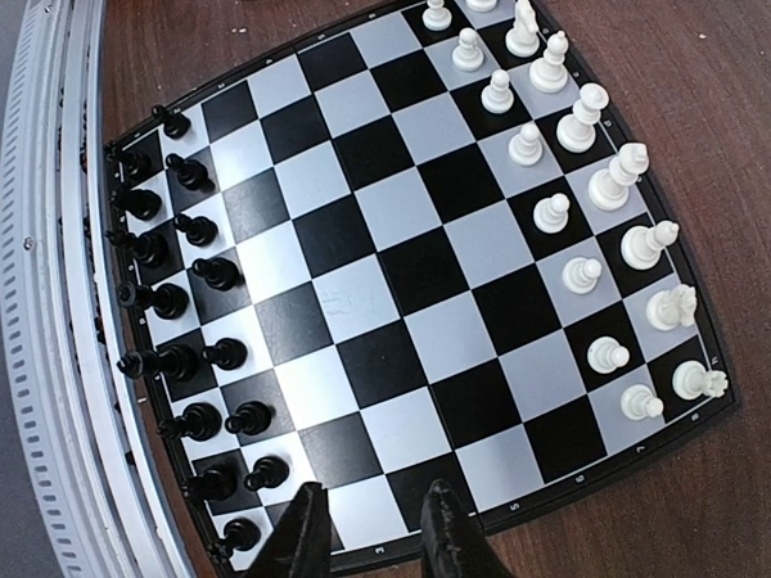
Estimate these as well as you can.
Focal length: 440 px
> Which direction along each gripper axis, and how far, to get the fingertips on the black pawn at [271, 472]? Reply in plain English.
Using the gripper's own axes, the move from the fingertips to the black pawn at [271, 472] is 46 millimeters to the left, 72 millimeters down and 67 millimeters forward.
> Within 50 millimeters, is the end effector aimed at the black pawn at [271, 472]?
no
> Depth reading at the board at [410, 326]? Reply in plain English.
From the lens, the board at [410, 326] is about 188 millimeters away.
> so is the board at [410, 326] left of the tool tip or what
no
